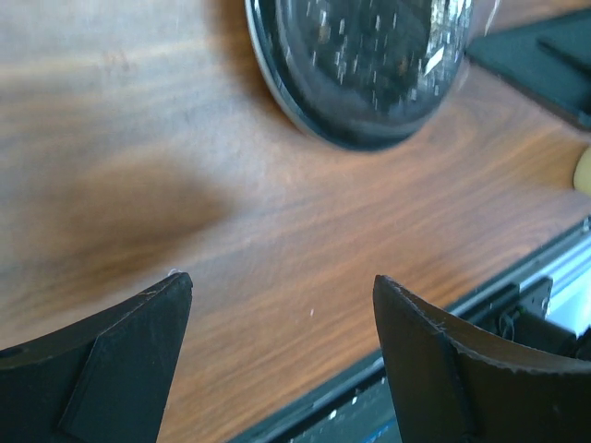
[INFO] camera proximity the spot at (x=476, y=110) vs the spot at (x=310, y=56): the spot at (x=310, y=56)
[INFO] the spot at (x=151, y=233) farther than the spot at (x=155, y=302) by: 6.0 centimetres
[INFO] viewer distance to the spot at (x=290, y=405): 26.8 centimetres
